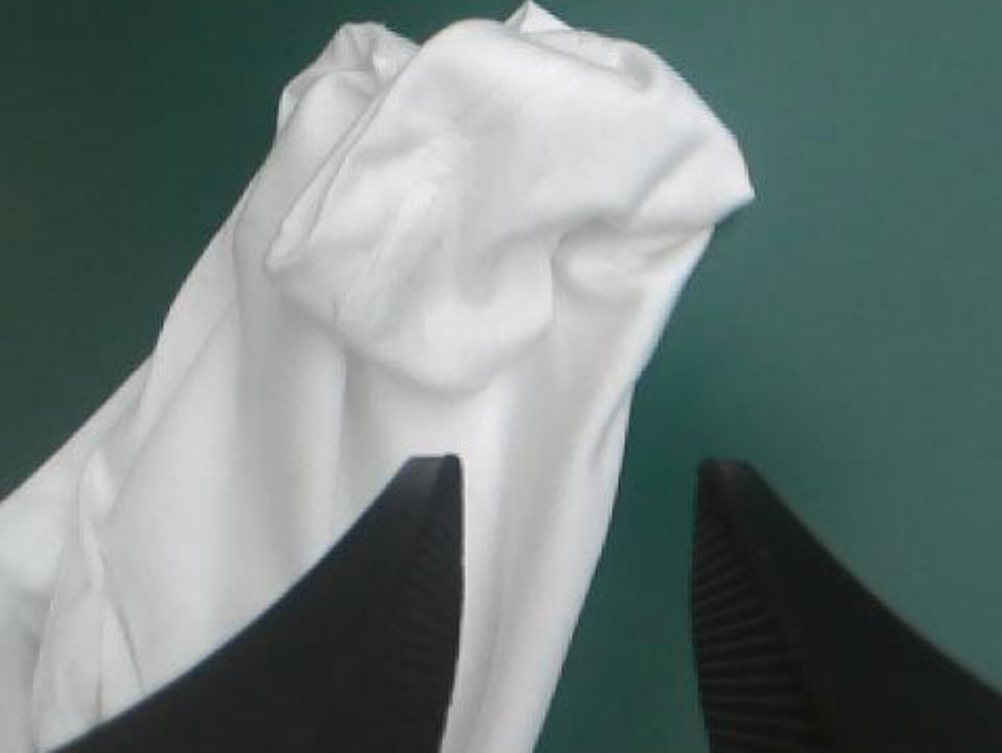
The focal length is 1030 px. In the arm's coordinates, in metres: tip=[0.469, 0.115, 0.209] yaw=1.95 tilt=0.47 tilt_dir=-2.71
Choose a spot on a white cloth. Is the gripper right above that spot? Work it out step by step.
White cloth: pixel (453, 256)
Where the gripper would land: (583, 454)
Offset right in the picture: about -0.028 m
Offset up in the picture: about 0.042 m
Picture right, in the arm's axes = (cos(yaw), sin(yaw)) = (cos(1.95), sin(1.95)) = (-0.370, 0.929)
Picture up, in the arm's axes = (-sin(yaw), cos(yaw)) = (-0.929, -0.370)
Move = offset right * picture right + offset up * picture up = -0.028 * (-0.370, 0.929) + 0.042 * (-0.929, -0.370) = (-0.029, -0.042) m
New position = tip + move = (0.469, 0.115) + (-0.029, -0.042) = (0.440, 0.073) m
Distance to move = sqrt((-0.029)^2 + (-0.042)^2) = 0.051 m
Lined up (within 0.02 m)? 0.051 >= 0.02, so no
